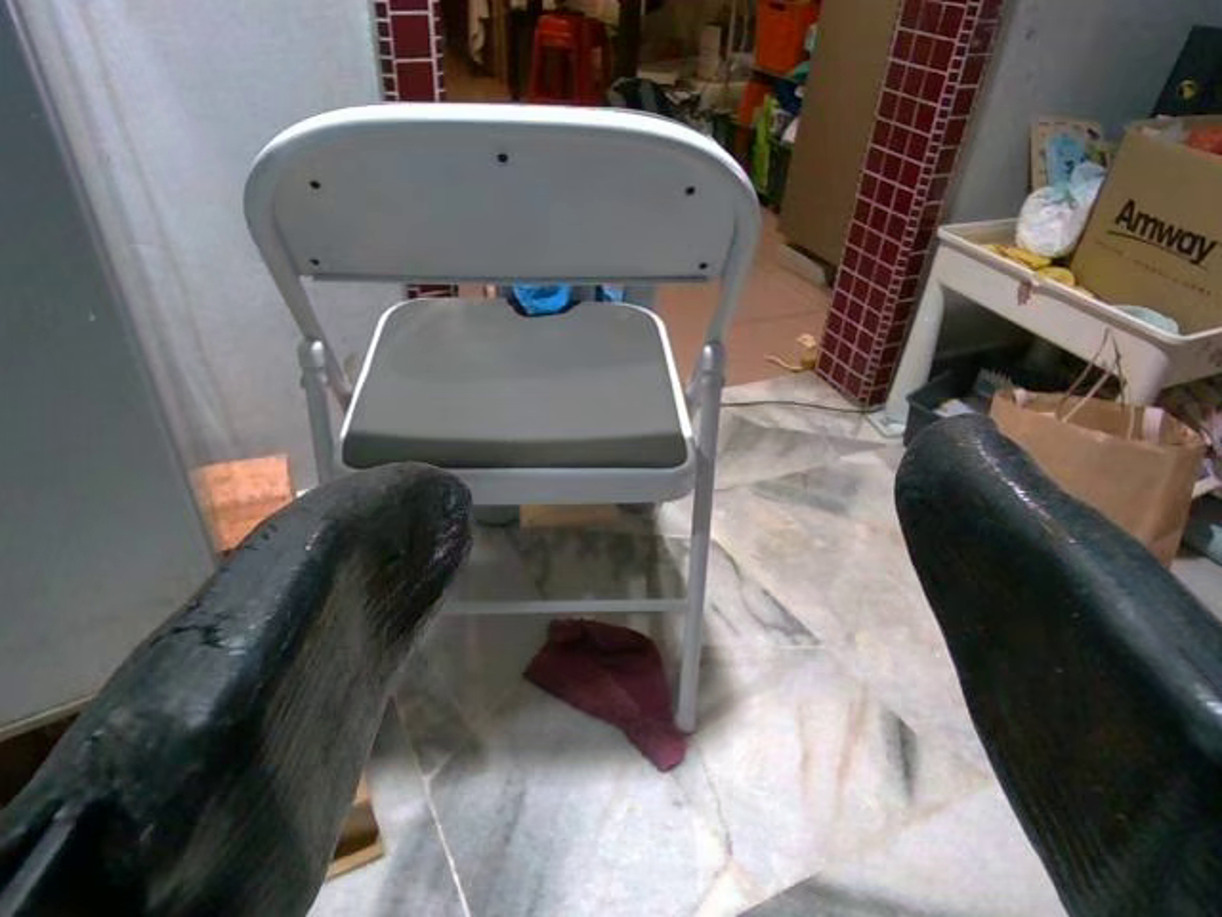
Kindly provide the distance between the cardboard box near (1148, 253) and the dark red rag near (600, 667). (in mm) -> Approximately 1076 millimeters
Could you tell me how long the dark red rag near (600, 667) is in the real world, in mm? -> Approximately 205 millimeters
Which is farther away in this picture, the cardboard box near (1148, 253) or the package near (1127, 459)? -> The cardboard box
